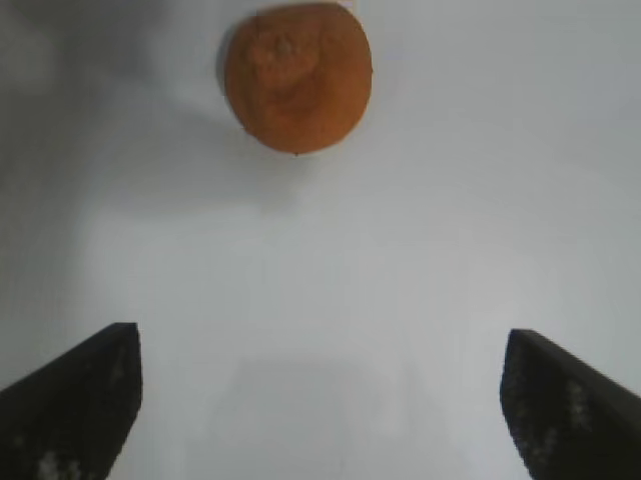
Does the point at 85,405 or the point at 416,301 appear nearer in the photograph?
the point at 85,405

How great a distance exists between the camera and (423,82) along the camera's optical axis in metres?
0.28

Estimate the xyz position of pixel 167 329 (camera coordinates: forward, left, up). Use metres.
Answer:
(0.298, 0.090, -0.058)

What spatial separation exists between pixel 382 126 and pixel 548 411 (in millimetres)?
208

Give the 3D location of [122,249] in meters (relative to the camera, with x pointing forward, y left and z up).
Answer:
(0.295, 0.115, -0.012)

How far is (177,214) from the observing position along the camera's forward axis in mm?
292

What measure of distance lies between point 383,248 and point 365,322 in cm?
4.4

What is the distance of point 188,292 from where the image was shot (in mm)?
296

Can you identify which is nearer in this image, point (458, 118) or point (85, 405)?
point (85, 405)

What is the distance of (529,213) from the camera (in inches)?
11.29

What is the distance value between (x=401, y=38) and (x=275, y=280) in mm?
152

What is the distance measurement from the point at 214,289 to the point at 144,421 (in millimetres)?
90

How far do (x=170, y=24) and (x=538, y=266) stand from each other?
0.24 m

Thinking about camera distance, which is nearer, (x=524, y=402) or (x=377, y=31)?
(x=524, y=402)

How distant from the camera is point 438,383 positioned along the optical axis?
0.29 m

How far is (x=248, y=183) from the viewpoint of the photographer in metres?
0.29

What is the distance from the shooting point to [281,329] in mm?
296

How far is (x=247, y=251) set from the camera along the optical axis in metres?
0.29

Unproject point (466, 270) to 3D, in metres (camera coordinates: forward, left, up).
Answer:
(0.291, -0.080, -0.024)

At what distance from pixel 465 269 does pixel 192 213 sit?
0.516 ft

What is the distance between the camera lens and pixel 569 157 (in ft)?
0.93
